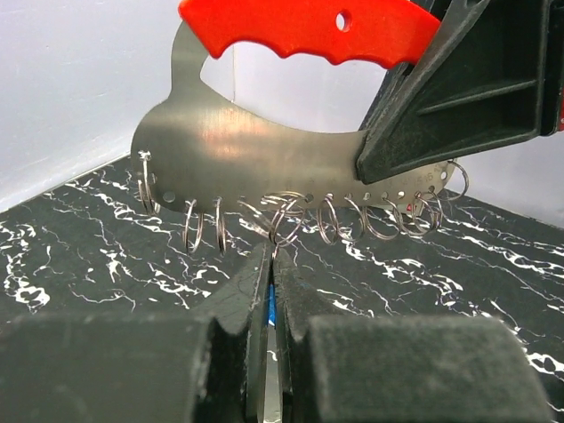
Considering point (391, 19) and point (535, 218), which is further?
point (535, 218)

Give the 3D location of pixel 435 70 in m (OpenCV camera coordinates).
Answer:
(0.061, -0.056, 0.140)

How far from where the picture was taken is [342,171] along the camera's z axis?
0.507 ft

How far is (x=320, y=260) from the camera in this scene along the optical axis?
45.3 cm

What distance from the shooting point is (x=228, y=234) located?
48.2cm

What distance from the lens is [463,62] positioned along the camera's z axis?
0.14 meters

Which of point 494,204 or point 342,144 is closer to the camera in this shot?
point 342,144

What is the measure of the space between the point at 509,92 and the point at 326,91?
0.59 metres

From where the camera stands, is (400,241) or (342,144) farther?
(400,241)

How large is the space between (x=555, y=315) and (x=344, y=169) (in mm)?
412

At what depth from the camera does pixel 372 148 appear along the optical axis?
14.8 cm

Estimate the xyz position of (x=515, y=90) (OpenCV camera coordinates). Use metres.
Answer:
(0.097, -0.050, 0.145)

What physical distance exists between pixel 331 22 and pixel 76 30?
543 mm

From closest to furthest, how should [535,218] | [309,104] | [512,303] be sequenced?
[512,303], [535,218], [309,104]

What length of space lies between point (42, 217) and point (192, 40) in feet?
1.59

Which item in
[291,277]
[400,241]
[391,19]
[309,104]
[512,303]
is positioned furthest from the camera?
[309,104]

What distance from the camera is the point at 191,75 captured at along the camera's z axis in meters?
0.12

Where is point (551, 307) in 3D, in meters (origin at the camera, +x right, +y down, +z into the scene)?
(0.321, 0.115, 0.417)

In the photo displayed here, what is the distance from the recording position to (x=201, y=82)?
4.79 inches

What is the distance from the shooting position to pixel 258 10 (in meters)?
0.12

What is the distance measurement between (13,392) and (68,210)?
55.3 centimetres

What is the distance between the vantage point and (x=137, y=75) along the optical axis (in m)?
0.62

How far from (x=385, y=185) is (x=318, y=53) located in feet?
0.22
